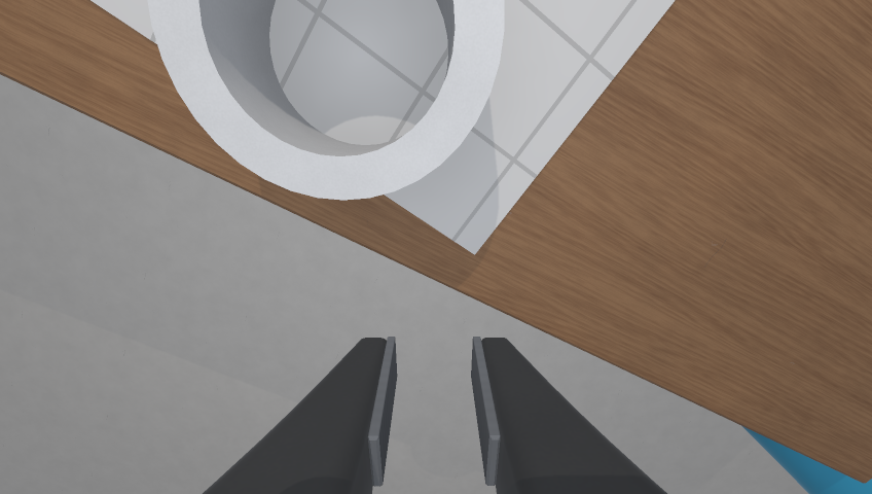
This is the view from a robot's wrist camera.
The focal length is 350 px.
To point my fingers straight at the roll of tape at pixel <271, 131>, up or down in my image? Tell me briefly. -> Go up to aim at the roll of tape.
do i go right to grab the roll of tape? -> No.
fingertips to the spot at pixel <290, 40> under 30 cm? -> Yes.
